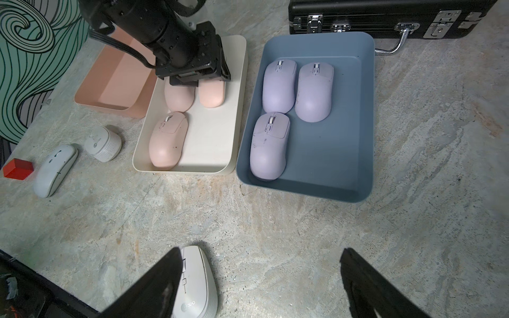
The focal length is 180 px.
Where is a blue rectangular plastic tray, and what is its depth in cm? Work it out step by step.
Position in the image: (329, 149)
Endpoints: (304, 194), (307, 34)
Apparent span = √((307 - 304)² + (194 - 34)²) = 160 px
Real span ≈ 26.9 cm
Distance = focal length · real span / apparent span = 180 · 26.9 / 160 = 30.3 cm
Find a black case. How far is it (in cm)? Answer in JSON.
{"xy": [448, 19], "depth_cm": 27.5}
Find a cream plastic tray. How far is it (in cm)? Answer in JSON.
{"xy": [211, 144], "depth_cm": 34.3}
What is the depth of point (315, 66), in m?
0.310
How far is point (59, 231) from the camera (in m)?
0.351
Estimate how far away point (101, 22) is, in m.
0.198
